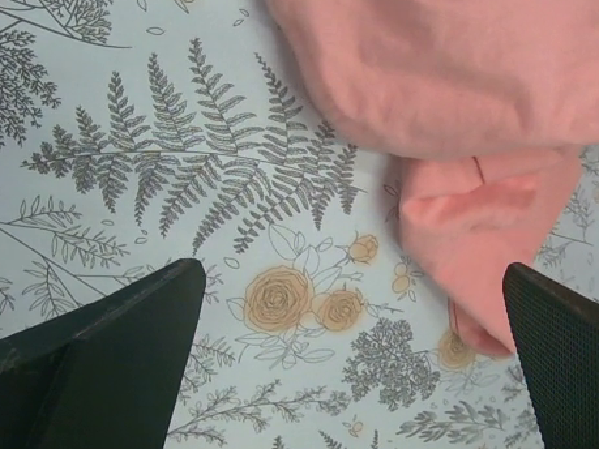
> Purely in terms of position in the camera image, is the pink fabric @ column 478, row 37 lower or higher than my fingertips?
Higher.
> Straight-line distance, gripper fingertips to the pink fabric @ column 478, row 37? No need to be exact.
13 centimeters.
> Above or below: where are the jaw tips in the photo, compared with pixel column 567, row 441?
Above.
